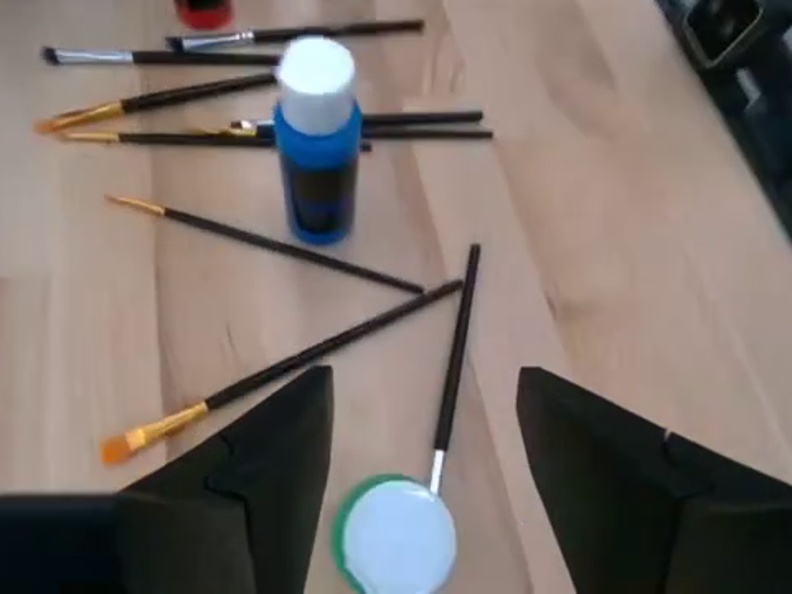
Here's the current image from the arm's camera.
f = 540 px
The true width of the blue bottle near x=315, y=109 is 31 millimeters.
To fit around the white cap near x=315, y=71, the fingers should spread 24 millimeters.
The white cap near x=315, y=71 and the blue bottle near x=315, y=109 sit about 12 millimeters from each other.
The distance from the camera to the blue bottle near x=315, y=109 is 179 millimeters.
